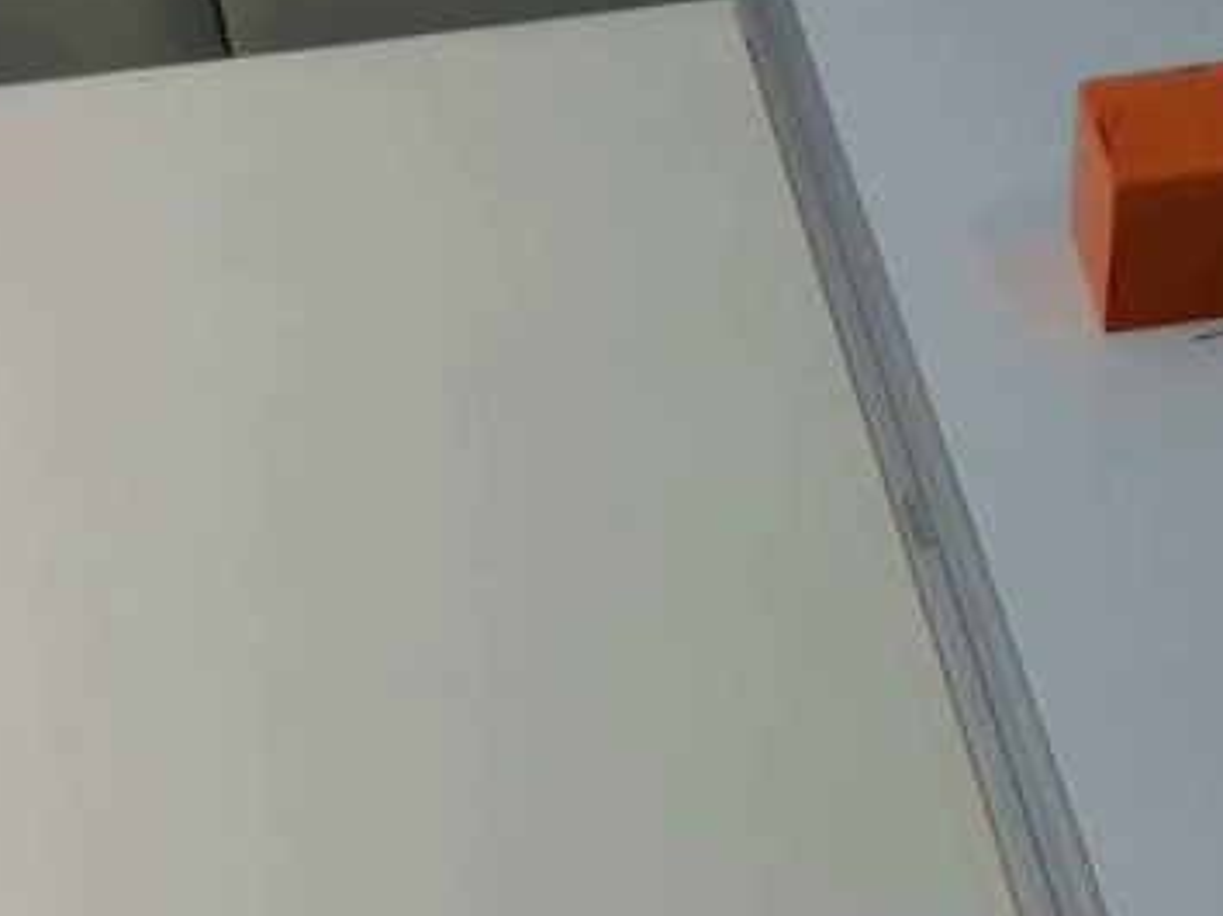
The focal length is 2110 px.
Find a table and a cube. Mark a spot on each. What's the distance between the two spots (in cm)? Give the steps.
Table: at (177, 731), depth ≈ 53.8 cm
Cube: at (1186, 198), depth ≈ 56.9 cm
Offset across the image ≈ 29.9 cm
Depth offset = 56.9 - 53.8 = 3.1 cm
Distance = √(offset across the image² + depth offset²) = √(29.9² + 3.1²) = 30.1 cm
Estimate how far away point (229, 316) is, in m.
0.654
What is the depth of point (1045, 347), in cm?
60.4
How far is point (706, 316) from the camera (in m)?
0.638
